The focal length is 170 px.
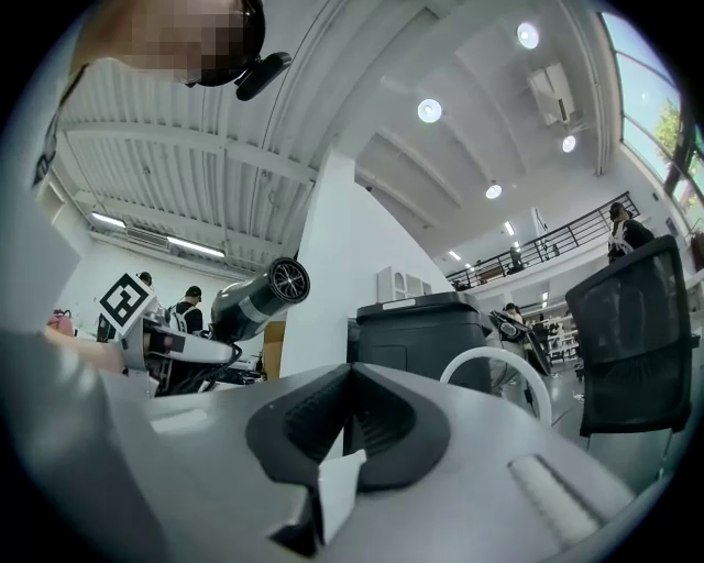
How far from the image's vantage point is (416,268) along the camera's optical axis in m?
2.990

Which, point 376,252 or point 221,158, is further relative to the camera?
point 376,252

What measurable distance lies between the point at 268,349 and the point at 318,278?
4.046 ft

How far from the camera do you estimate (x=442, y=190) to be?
212.04 inches

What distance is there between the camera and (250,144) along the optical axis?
1.265 metres

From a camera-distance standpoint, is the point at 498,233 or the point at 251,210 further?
the point at 498,233

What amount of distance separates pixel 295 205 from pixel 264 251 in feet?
3.909

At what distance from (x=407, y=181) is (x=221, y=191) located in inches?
222.01

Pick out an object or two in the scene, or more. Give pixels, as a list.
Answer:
- hair dryer (259, 295)

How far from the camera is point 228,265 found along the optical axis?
3.332 metres

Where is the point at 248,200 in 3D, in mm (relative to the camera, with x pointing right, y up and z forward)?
(-1442, 1105, 1948)

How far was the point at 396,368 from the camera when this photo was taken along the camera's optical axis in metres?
0.560

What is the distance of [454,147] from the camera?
3819mm

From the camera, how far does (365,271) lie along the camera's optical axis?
2202mm

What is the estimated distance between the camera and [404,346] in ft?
1.881

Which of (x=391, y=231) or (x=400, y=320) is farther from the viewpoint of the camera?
(x=391, y=231)

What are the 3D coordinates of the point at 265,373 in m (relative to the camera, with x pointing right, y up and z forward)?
(-0.868, -0.923, 1.428)

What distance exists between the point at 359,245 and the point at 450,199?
18.834 feet
